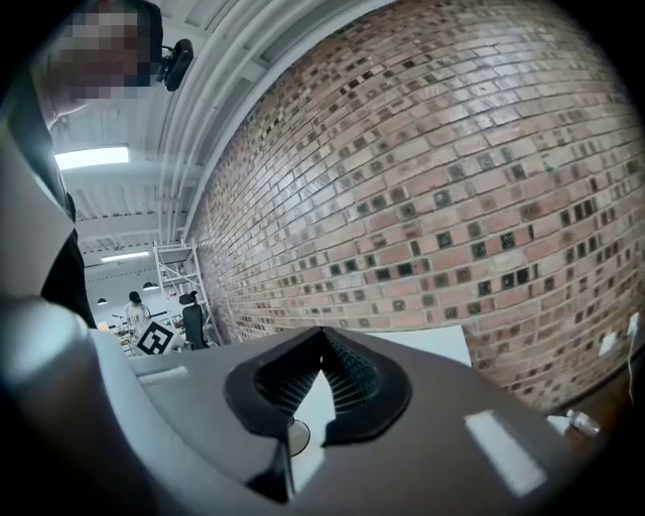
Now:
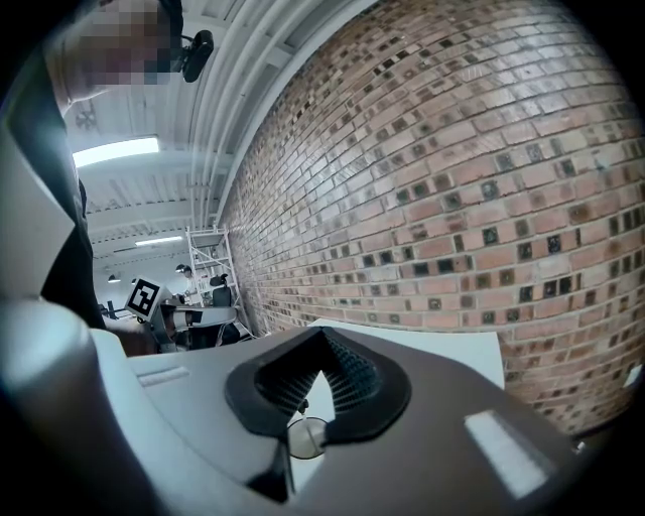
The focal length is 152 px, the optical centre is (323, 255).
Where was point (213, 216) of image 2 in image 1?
[180, 230]
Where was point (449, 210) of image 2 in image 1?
[405, 219]
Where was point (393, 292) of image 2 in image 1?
[360, 298]
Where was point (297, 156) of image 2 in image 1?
[266, 171]
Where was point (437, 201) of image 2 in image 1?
[394, 211]
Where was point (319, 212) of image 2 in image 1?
[287, 225]
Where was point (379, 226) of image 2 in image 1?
[343, 237]
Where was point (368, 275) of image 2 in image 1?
[335, 283]
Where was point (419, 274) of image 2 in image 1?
[382, 279]
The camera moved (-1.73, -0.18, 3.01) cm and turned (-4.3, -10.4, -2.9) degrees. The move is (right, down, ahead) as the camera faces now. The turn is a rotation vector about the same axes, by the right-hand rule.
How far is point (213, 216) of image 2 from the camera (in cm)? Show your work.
Match in image 1: (180, 230)
Lens distortion: too large to triangulate
Estimated depth ≈ 301.6 cm
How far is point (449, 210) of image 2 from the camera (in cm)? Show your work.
Match in image 1: (405, 219)
Lens distortion: too large to triangulate
Estimated depth ≈ 35.3 cm
